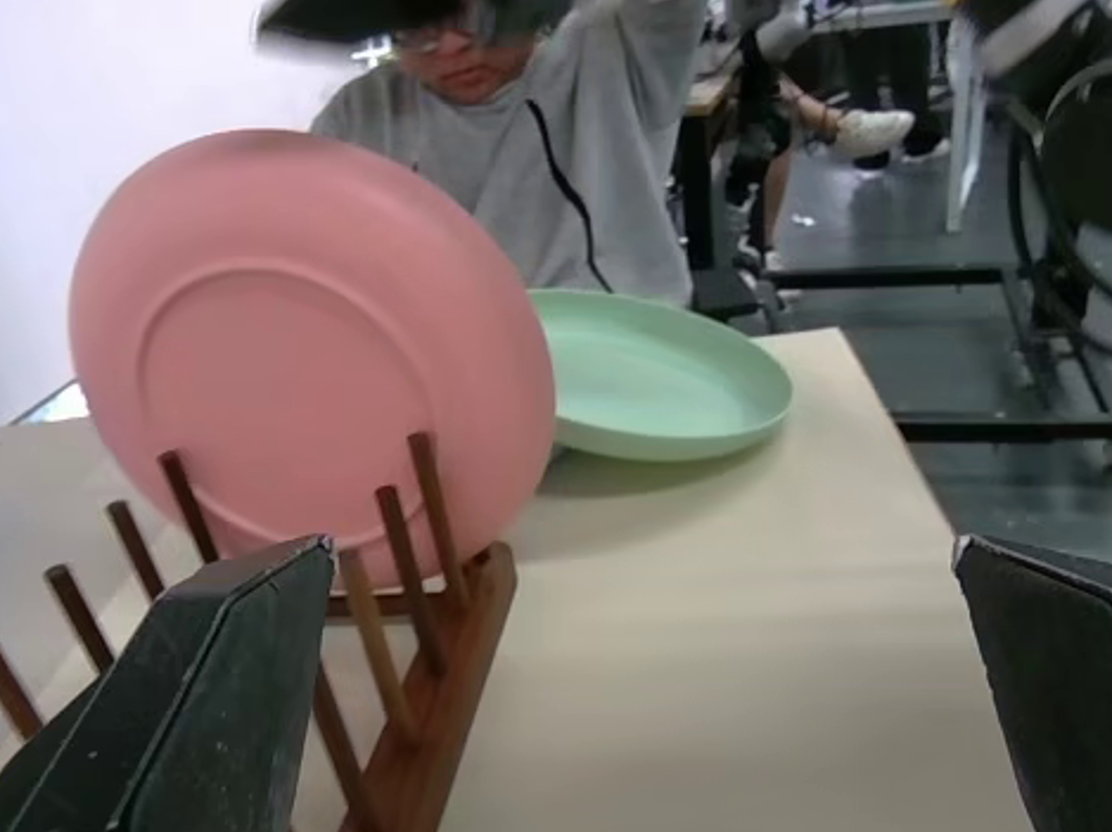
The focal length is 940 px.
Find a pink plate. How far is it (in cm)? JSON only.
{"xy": [290, 306], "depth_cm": 33.6}
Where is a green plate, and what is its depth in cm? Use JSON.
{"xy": [657, 385], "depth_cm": 57.7}
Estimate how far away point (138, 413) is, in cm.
36.9
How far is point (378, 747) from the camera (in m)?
0.326
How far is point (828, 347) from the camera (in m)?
0.595
